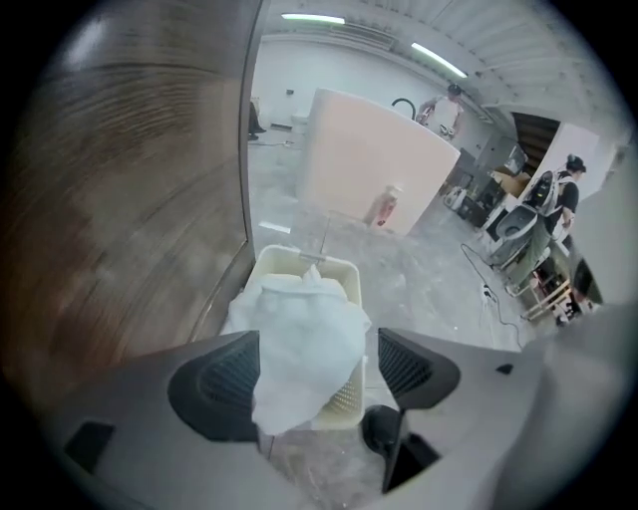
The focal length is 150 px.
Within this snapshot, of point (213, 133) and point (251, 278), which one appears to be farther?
point (251, 278)

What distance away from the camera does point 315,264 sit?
40.7cm

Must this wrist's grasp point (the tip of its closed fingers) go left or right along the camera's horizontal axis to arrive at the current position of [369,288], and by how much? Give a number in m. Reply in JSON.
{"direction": "right", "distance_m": 0.178}

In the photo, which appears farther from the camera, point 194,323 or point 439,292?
point 439,292

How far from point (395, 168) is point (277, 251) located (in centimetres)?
68.5

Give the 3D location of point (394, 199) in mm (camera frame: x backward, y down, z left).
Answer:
(-715, -302, -380)

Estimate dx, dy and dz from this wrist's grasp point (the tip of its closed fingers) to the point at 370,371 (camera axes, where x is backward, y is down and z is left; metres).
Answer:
(-0.256, 0.280, -0.134)

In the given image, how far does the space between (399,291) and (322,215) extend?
1.767 feet

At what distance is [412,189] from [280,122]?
4.56m

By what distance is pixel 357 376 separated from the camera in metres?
0.24

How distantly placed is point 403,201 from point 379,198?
0.468 ft

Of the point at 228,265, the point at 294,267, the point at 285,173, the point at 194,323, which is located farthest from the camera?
the point at 285,173

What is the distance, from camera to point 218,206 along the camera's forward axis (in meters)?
0.17

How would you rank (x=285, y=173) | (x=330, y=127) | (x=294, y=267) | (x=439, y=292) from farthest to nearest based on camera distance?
(x=285, y=173)
(x=439, y=292)
(x=330, y=127)
(x=294, y=267)

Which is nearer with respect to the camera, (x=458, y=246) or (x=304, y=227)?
(x=304, y=227)

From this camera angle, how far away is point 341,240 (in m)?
0.71

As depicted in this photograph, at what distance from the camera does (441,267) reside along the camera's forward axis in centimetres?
81.0

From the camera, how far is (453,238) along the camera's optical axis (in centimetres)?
121.4

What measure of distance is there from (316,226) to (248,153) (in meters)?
1.27

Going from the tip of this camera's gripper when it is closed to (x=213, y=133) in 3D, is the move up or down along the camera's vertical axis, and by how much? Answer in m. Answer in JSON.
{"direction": "up", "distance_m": 0.182}

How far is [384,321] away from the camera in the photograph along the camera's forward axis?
19.16 inches

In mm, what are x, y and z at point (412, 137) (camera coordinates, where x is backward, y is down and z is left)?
(-515, -543, -412)

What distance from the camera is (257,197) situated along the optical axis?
30.29 inches

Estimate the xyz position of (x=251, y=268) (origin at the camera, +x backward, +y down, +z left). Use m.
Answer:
(-0.341, 0.027, 0.167)

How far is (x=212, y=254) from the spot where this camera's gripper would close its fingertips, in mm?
191

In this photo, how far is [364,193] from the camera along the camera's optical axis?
75.3 centimetres

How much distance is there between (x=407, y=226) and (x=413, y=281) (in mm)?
389
